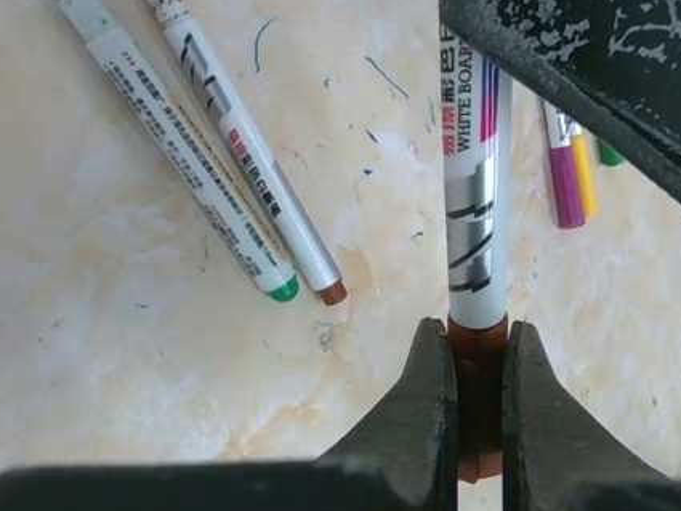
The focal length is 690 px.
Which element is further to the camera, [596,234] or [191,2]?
[596,234]

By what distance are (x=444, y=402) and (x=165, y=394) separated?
13.6cm

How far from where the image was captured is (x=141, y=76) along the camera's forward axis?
0.204 meters

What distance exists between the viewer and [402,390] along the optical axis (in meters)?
0.103

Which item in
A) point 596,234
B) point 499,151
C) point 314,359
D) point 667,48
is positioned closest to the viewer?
point 667,48

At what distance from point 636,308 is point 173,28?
29.3 centimetres

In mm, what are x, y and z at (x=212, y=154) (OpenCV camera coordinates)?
(-36, -30, 216)

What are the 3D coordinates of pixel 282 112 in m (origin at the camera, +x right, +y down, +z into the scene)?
(-0.018, -0.048, 0.242)

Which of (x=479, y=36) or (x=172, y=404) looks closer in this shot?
(x=479, y=36)

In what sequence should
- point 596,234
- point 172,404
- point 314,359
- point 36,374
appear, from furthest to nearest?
point 596,234
point 314,359
point 172,404
point 36,374

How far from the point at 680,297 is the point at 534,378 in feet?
1.195

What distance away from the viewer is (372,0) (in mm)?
267

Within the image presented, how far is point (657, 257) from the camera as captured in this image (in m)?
0.398

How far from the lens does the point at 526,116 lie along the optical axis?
12.64 inches

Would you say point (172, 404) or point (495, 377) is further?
point (172, 404)

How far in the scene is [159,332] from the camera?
21.5 centimetres

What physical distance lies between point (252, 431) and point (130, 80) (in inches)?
4.38

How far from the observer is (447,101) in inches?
3.72

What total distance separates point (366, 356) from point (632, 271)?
0.201 meters

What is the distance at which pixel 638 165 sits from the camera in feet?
0.277

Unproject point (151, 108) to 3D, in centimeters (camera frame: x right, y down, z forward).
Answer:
(-5.1, -4.1, 20.7)

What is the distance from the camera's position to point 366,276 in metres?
0.261
